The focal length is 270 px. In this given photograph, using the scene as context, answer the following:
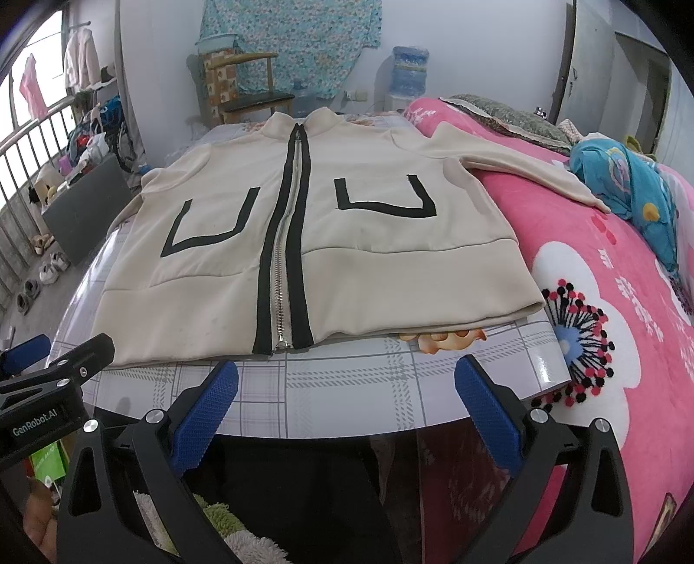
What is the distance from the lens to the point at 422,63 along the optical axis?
4.152 feet

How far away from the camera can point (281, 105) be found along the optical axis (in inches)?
47.05

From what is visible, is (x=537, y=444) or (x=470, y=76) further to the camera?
(x=470, y=76)

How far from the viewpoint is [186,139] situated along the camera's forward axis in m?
1.451

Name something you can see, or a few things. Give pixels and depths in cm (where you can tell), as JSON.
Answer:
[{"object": "pink flowered blanket", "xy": [616, 303]}, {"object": "jacket", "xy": [369, 270], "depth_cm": 24.8}]

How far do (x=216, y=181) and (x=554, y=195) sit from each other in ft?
1.857

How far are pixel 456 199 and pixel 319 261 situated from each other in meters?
0.197

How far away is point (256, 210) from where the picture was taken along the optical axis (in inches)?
11.91

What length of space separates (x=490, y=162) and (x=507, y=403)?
1.366 feet

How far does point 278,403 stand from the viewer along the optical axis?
0.578 feet

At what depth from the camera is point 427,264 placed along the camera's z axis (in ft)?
0.812

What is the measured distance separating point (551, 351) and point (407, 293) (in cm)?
14.7

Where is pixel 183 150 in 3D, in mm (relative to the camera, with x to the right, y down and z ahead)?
(-1014, -866, 1313)

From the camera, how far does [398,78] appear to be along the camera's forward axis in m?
1.400

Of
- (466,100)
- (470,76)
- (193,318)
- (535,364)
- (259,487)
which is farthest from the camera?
(470,76)

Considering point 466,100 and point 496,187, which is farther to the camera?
point 466,100

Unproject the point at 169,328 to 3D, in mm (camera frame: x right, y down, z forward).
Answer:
(-163, 39, 211)

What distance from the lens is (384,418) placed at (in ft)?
0.560
